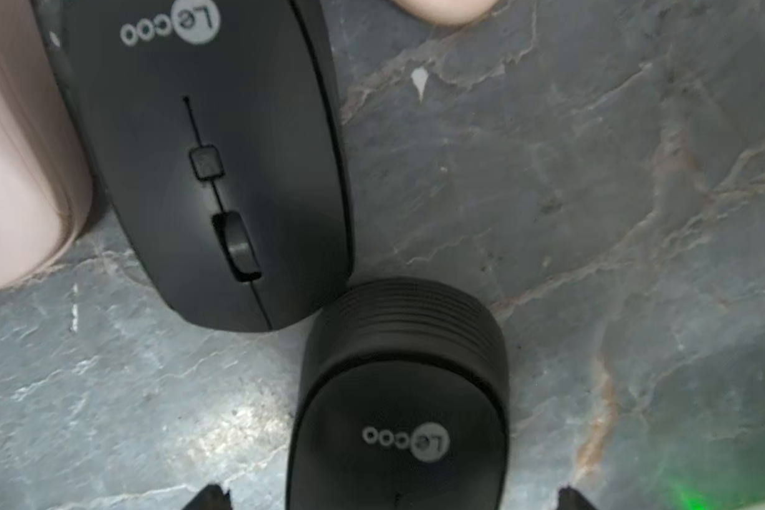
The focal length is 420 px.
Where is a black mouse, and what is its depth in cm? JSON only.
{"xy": [196, 46], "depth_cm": 8.7}
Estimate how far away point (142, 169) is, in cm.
9.4
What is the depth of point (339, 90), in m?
0.117
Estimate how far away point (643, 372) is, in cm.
13.1
